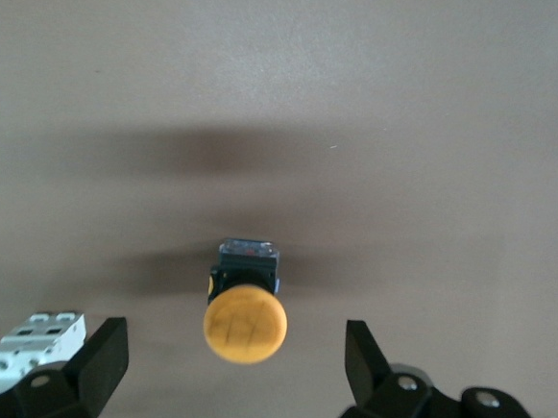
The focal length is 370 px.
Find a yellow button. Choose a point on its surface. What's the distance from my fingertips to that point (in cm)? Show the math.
Where the fingertips would meet: pixel (240, 330), depth ≈ 16.4 cm
Yellow button: pixel (246, 322), depth ≈ 16.8 cm
Ahead = object depth − fingertip depth = 16.8 − 16.4 = 0.4 cm
Right of the fingertips ≈ 0.3 cm
Down from the fingertips ≈ -0.2 cm
Total distance = √(ahead² + right² + down²) = √(0.4² + 0.3² + (-0.2)²) = 0.5 cm
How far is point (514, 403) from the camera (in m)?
0.096
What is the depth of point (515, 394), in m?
0.278
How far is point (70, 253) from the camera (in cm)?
23.7
